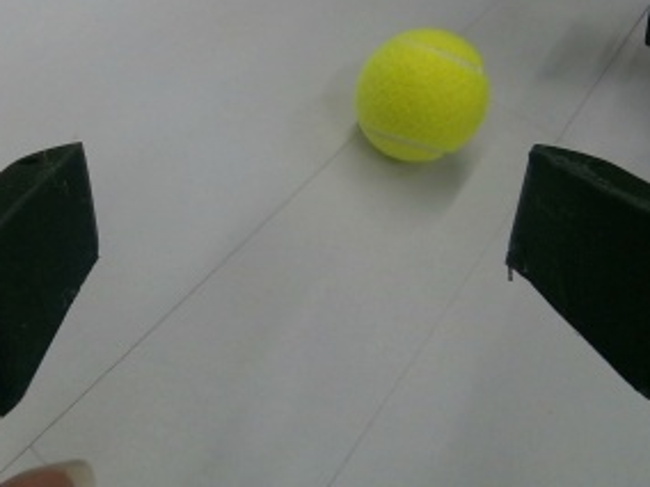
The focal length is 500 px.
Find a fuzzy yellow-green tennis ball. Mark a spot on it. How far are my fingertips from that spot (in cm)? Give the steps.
Where the fingertips would meet: at (294, 191), depth ≈ 10.8 cm
Fuzzy yellow-green tennis ball: at (422, 88), depth ≈ 22.8 cm
Ahead = object depth - fingertip depth = 22.8 - 10.8 = 12.0 cm
Right of the fingertips ≈ 6.4 cm
Down from the fingertips ≈ -5.3 cm
Straight-line distance = √(ahead² + right² + down²) = √(12.0² + 6.4² + (-5.3)²) = 14.6 cm
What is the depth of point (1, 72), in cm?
28.1
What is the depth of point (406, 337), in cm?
21.7
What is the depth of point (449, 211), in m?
0.260
